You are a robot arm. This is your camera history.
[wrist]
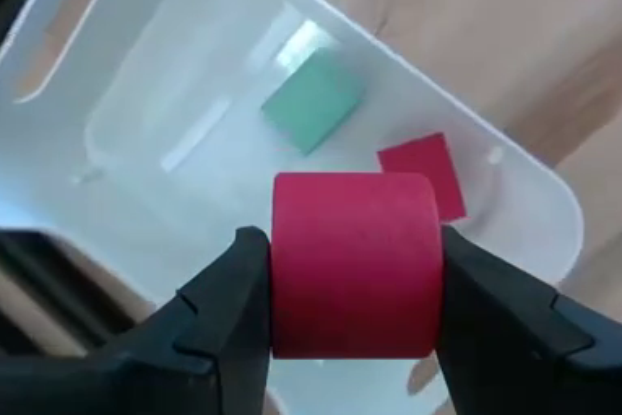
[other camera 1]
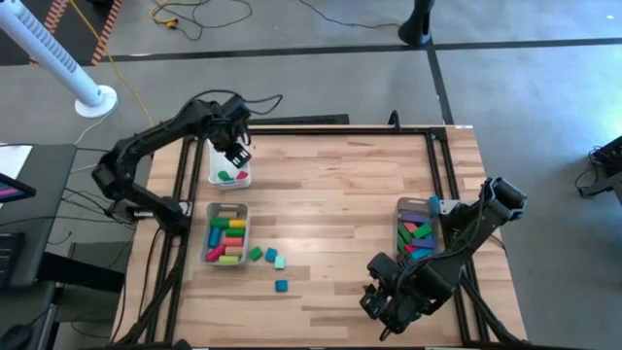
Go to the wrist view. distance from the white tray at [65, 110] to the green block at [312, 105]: 11 cm.
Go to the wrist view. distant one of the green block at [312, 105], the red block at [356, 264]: The green block.
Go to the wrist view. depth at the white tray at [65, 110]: 24 cm.
